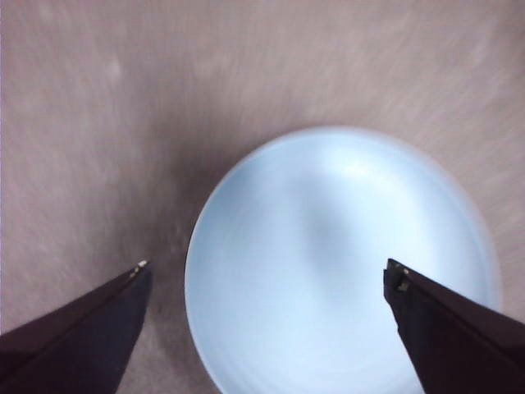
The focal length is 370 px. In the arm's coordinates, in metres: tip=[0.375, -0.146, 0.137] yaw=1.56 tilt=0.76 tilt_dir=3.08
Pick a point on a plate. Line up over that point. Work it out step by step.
Plate: at (298, 231)
Where the gripper would land: (260, 309)
Offset right in the picture: about 0.026 m
Offset up in the picture: about 0.051 m
Picture right, in the arm's axes = (cos(yaw), sin(yaw)) = (cos(1.56), sin(1.56)) = (0.011, 1.000)
Picture up, in the arm's axes = (-sin(yaw), cos(yaw)) = (-1.000, 0.011)
Move = offset right * picture right + offset up * picture up = 0.026 * (0.011, 1.000) + 0.051 * (-1.000, 0.011) = (-0.051, 0.027) m
Goal = tip + move = (0.375, -0.146) + (-0.051, 0.027) = (0.324, -0.119) m
Length of the move = sqrt((-0.051)^2 + 0.027^2) = 0.058 m
Lined up already (within 0.02 m)? 0.058 >= 0.02, so no
